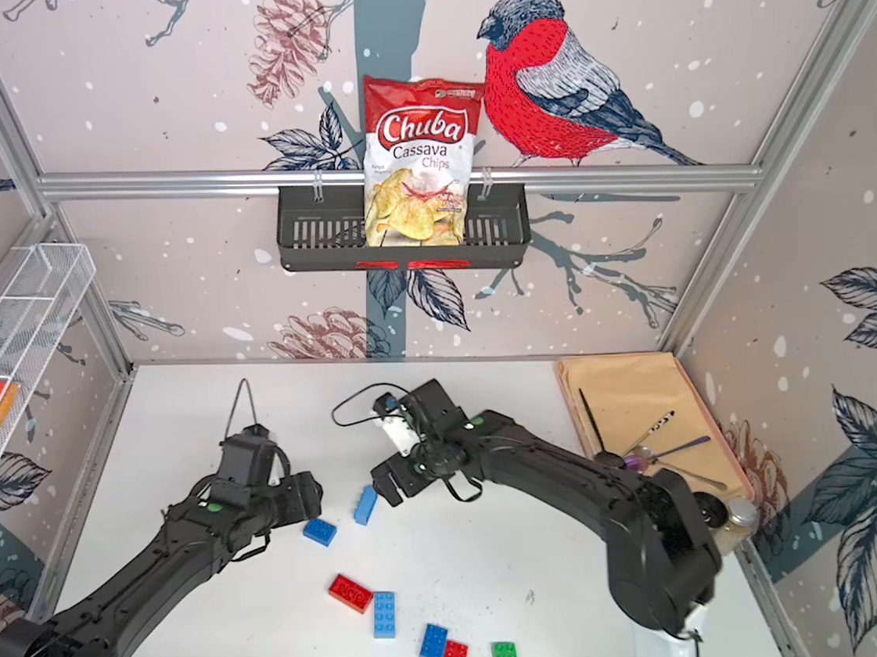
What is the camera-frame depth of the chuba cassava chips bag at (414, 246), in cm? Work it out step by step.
Opposite edges: (368, 246), (461, 247)
Physical size ≈ 14.8 cm
Apparent size = √((461 - 368)² + (247 - 246)²) = 93 px
Focal length ≈ 570 px
Distance from the camera = focal length · physical size / apparent size = 570 · 14.8 / 93 = 90.7 cm
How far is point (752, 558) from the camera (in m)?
0.990
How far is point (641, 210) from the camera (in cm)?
104.5
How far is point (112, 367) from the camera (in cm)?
124.9
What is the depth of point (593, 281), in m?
1.166
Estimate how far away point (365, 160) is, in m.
0.892
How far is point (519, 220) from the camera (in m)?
0.940
